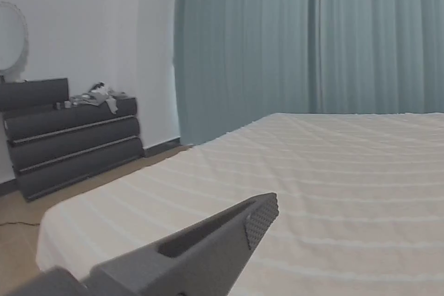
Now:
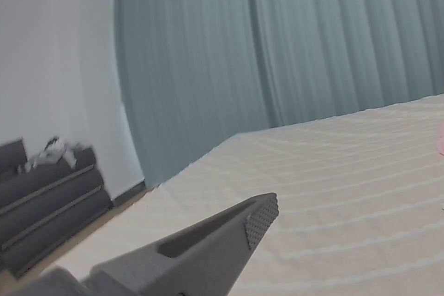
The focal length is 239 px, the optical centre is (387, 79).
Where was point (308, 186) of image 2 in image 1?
[340, 178]
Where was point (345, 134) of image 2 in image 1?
[383, 133]
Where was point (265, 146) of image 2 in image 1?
[302, 130]
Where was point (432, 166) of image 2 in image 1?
out of view
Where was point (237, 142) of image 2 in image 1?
[276, 121]
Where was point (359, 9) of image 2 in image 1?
[415, 13]
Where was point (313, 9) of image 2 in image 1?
[370, 6]
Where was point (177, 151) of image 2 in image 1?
[216, 118]
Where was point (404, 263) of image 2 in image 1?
[422, 273]
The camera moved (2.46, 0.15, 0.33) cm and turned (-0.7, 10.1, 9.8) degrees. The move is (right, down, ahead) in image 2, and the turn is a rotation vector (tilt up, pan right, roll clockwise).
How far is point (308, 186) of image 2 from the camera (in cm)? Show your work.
Match in image 1: (340, 178)
Lens distortion: too large to triangulate
Estimated depth ≈ 62.8 cm
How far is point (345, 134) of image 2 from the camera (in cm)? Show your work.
Match in image 1: (383, 133)
Lens distortion: small
Without the rotation = (383, 133) rotated by (0.7, -10.1, -9.8) degrees = (350, 134)
Disparity in x = 350 − 345 = 5 px, too small to triangulate
Estimated depth ≈ 108.1 cm
